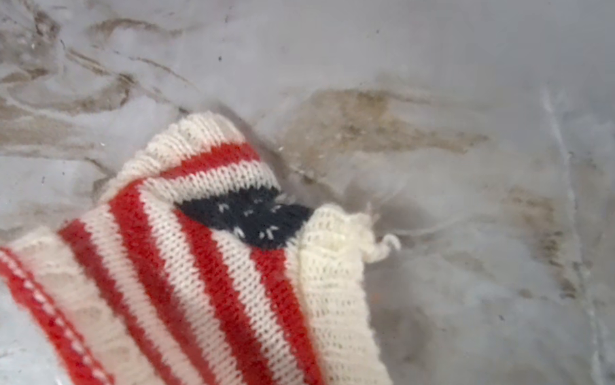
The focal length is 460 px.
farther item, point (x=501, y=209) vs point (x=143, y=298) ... point (x=501, y=209)
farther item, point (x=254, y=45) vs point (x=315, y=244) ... point (x=254, y=45)
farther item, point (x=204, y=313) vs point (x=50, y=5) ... point (x=50, y=5)
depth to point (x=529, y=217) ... 15.6 centimeters
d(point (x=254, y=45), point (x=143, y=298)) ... 8.8 centimeters
